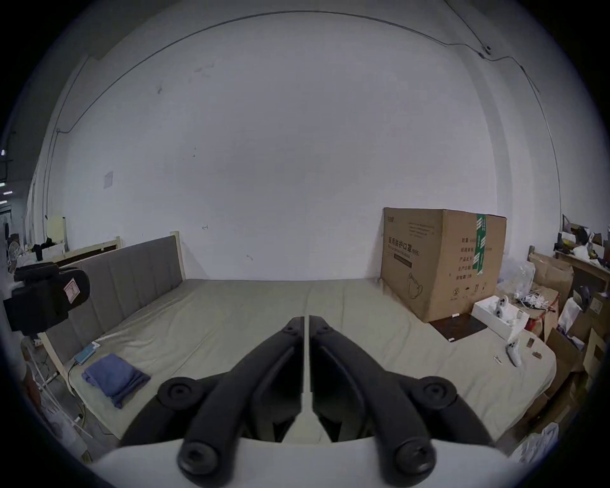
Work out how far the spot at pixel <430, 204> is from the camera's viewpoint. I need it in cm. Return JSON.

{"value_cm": 109.2}

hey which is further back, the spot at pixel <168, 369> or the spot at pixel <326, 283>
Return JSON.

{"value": "spot at pixel <326, 283>"}

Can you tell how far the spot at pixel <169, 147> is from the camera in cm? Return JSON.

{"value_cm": 105.4}

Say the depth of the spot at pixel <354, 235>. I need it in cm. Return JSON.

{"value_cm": 117.9}

